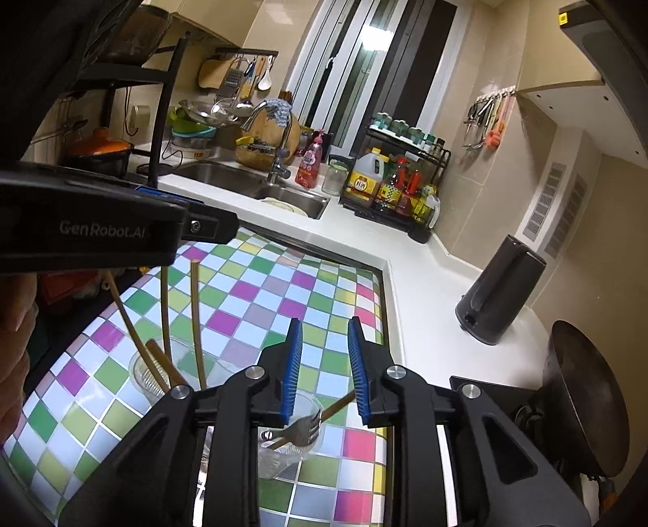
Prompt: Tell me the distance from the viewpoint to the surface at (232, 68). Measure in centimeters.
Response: 94.1 cm

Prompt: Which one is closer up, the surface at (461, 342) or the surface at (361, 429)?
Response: The surface at (361, 429)

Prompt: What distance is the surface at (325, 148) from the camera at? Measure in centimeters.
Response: 113.5 cm

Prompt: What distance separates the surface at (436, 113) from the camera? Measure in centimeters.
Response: 99.8 cm

